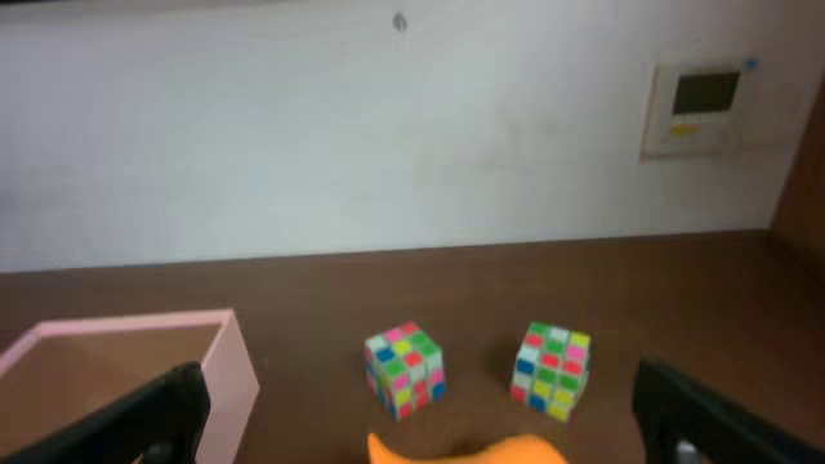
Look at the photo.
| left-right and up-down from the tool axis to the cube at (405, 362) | left: 0.5 centimeters; down: 19.5 centimeters |
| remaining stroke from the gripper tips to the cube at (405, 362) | 22.2 centimeters |
